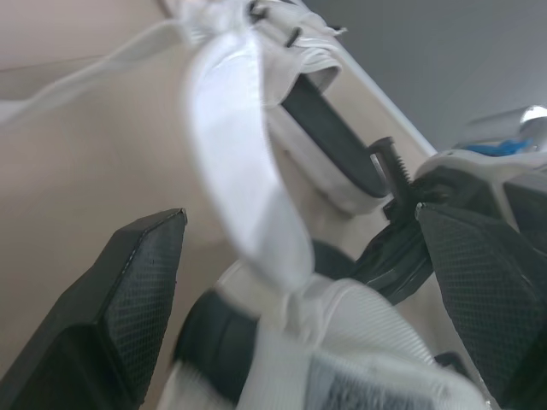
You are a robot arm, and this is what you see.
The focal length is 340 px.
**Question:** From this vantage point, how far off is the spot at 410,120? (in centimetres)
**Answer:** 64.7cm.

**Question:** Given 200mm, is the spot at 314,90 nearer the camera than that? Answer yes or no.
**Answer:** no

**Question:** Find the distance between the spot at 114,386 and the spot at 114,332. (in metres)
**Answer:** roughly 0.011m

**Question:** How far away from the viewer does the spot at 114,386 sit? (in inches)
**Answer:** Somewhere near 2.4in.

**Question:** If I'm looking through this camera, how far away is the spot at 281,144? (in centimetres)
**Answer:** About 25.6cm from the camera.

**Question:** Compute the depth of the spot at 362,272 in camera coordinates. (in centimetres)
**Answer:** Roughly 17.0cm from the viewpoint.

